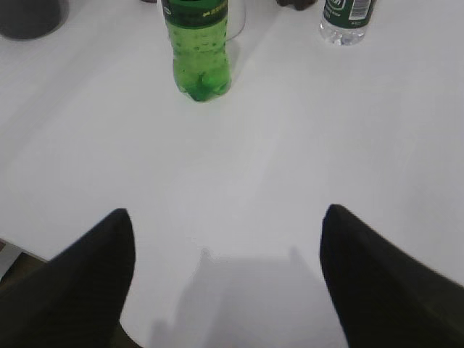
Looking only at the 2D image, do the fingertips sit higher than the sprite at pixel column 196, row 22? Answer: No.
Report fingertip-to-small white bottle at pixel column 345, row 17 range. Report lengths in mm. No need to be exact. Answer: About 368 mm from the small white bottle at pixel column 345, row 17.
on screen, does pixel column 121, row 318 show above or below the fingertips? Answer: Pixel column 121, row 318 appears below the fingertips in the camera image.
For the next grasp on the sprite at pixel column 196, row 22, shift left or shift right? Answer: Easy: left.
